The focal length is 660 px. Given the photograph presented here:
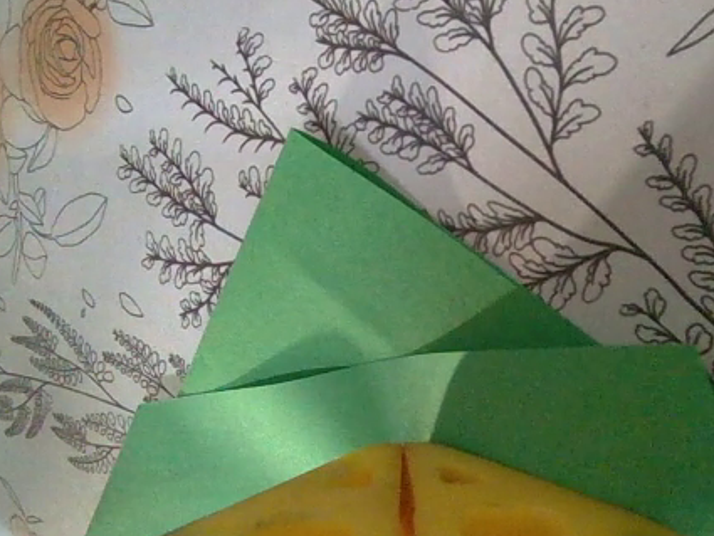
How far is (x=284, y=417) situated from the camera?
0.348 ft

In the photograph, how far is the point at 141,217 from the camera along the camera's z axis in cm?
11.9

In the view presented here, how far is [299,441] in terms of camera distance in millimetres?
105

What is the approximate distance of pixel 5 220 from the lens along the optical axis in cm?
14.6

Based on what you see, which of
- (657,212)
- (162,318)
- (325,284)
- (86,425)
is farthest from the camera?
(86,425)

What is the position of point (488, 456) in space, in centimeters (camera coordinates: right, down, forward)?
(1.7, 2.4, 8.5)

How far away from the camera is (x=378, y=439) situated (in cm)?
9.5

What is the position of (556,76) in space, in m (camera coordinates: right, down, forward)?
(0.023, -0.022, 0.072)

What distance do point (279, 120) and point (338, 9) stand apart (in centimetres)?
1.9

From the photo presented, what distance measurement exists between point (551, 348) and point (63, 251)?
0.333 feet

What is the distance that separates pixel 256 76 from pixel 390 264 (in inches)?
1.40

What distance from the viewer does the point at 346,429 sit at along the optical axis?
99mm

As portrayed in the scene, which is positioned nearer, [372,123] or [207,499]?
[372,123]

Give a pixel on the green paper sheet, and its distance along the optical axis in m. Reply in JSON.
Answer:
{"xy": [412, 325], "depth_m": 0.089}

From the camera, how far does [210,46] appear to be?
10.2 centimetres

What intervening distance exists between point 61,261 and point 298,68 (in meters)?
0.073

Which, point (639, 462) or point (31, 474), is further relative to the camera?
point (31, 474)

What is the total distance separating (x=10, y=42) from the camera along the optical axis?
0.132 meters
